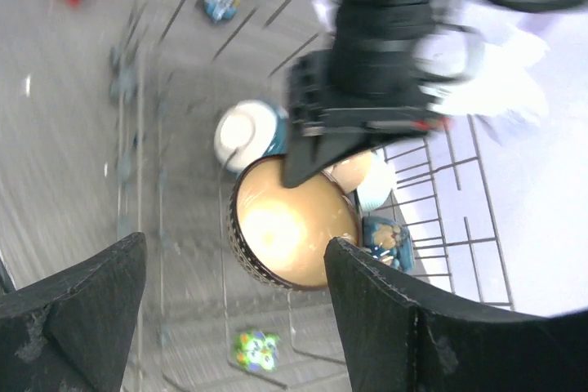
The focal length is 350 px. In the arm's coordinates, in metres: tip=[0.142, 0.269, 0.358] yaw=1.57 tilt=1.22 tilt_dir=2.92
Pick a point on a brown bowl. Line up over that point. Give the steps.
Brown bowl: at (286, 220)
Going straight down, the gripper lands at: (97, 283)
Offset right in the image ≈ 0.122 m
Offset up in the image ≈ 0.048 m
Image right, in the arm's axes = (cos(yaw), sin(yaw)) = (cos(1.57), sin(1.57)) = (0.001, 1.000)
Image up, in the arm's axes = (-sin(yaw), cos(yaw)) = (-1.000, 0.001)
Move = offset right × image right + offset up × image up = 0.122 × (0.001, 1.000) + 0.048 × (-1.000, 0.001) = (-0.048, 0.122) m
Target = tip + move = (0.142, 0.269) + (-0.048, 0.122) = (0.094, 0.391) m
Distance to move = √((-0.048)² + 0.122²) = 0.131 m
Already lined up (within 0.02 m)? 0.131 ≥ 0.02, so no
